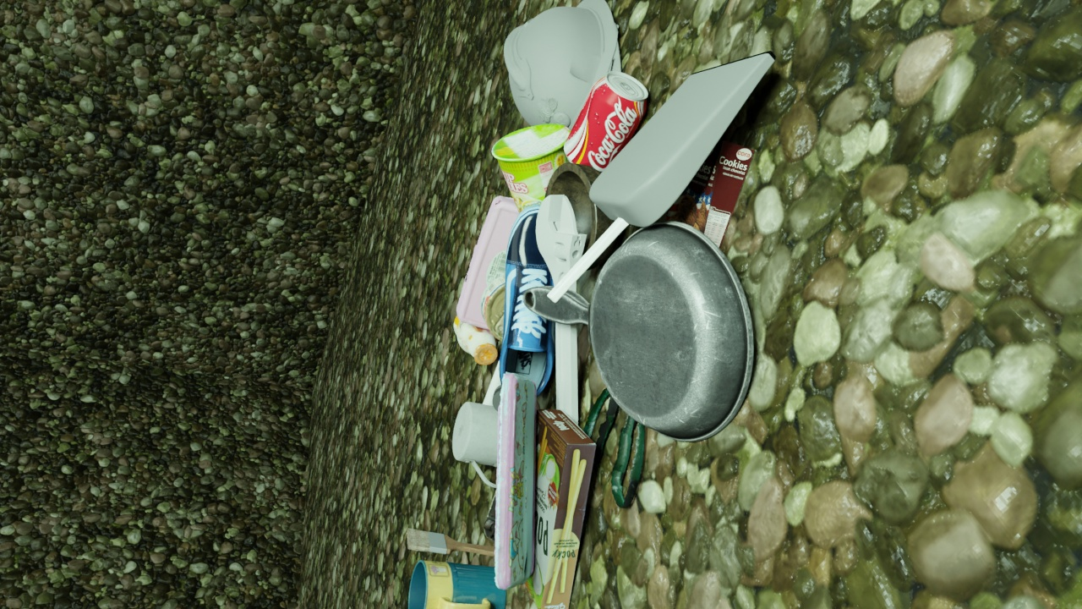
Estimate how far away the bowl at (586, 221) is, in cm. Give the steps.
Edges: (562, 164), (613, 250)
True span across the line of sight ≈ 11.2 cm
Apparent span = √((613 - 562)² + (250 - 164)²) = 100 px
Focal length ≈ 780 px
Distance = focal length × true span / apparent span = 780 × 11.2 / 100 = 87.4 cm
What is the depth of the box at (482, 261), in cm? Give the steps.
Edges: (503, 196), (469, 324)
True span across the line of sight ≈ 19.3 cm
Apparent span = √((503 - 469)² + (324 - 196)²) = 132 px
Distance = focal length × true span / apparent span = 780 × 19.3 / 132 = 114.0 cm
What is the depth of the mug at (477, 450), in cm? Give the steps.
Edges: (490, 405), (488, 486)
True span across the line of sight ≈ 11.0 cm
Apparent span = √((490 - 488)² + (486 - 405)²) = 81 px
Distance = focal length × true span / apparent span = 780 × 11.0 / 81 = 105.9 cm
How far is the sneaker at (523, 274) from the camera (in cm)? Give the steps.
Edges: (539, 204), (539, 394)
True span across the line of sight ≈ 22.7 cm
Apparent span = 394 - 204 = 190 px
Distance = focal length × true span / apparent span = 780 × 22.7 / 190 = 93.2 cm
